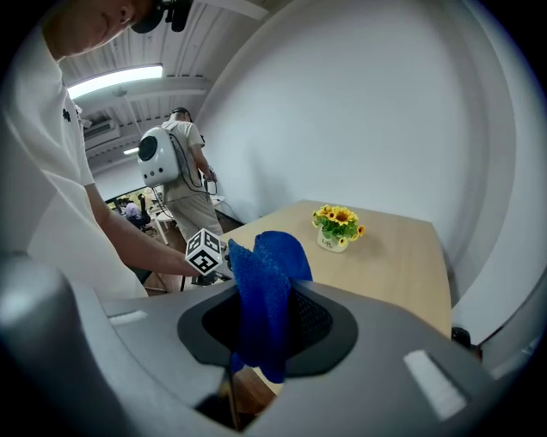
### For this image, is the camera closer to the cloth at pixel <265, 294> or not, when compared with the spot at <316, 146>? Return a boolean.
true

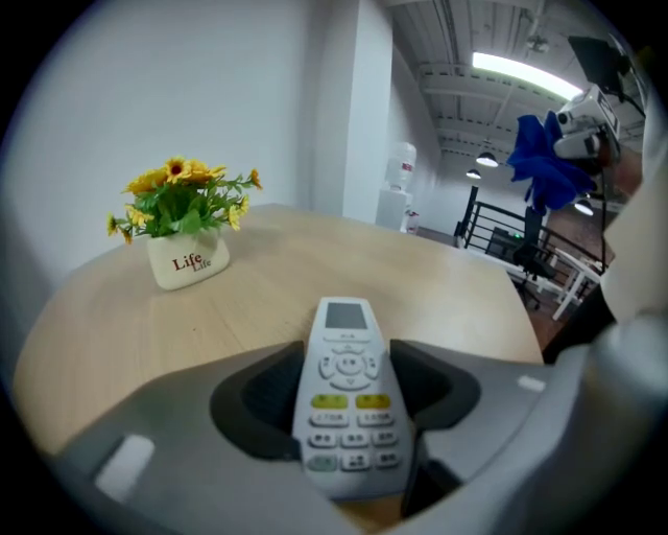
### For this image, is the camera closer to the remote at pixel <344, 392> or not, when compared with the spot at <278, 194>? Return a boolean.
true

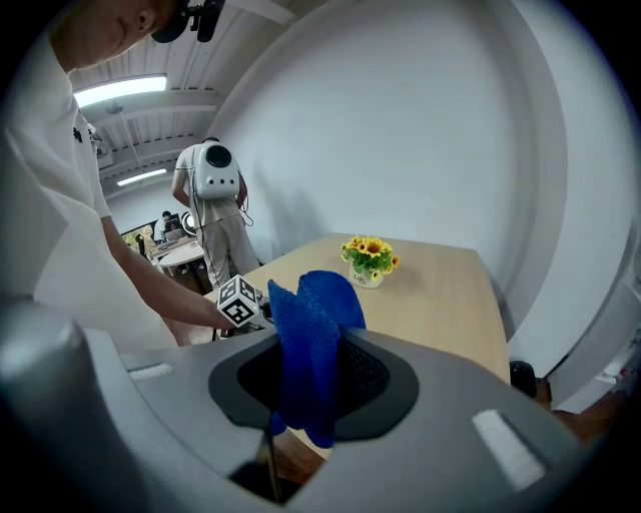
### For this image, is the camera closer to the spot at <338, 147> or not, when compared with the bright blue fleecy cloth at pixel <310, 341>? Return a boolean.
false

